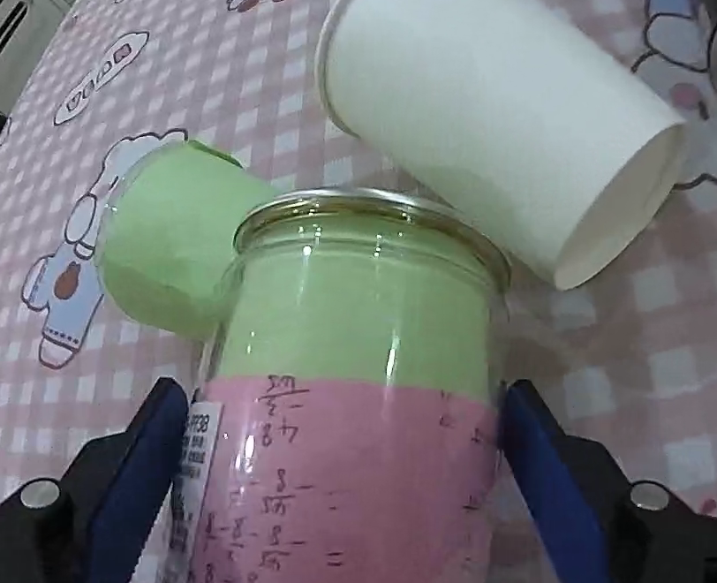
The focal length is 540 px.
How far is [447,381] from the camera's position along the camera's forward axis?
9.9 centimetres

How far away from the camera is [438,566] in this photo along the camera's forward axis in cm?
8.6

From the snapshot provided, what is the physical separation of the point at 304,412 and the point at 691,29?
7.50 inches

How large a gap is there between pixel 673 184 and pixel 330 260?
3.85 inches

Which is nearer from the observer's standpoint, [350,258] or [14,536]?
[14,536]

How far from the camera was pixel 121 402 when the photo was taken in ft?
0.652

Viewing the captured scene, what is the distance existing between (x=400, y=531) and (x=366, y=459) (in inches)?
0.54

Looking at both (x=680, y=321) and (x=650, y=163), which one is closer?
(x=650, y=163)

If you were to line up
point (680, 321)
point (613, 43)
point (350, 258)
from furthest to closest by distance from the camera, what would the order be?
point (613, 43), point (680, 321), point (350, 258)

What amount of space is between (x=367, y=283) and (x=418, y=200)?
20mm

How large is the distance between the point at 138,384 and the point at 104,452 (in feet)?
0.394

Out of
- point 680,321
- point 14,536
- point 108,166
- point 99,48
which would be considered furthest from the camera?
point 99,48

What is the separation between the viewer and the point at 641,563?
0.208ft

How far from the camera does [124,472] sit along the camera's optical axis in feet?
0.274

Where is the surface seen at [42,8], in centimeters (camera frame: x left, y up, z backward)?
(88.9, 78.1, -119.6)

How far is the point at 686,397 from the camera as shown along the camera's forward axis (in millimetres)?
119

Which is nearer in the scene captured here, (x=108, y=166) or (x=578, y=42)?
(x=578, y=42)

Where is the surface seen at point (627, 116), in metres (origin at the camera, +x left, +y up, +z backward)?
(-0.057, 0.036, -0.100)

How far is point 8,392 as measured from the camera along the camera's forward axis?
23.6 cm

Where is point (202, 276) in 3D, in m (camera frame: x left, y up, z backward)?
(0.041, 0.004, -0.140)

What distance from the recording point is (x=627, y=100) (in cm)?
10.2

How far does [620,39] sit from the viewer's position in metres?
0.171

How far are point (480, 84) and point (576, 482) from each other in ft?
0.282
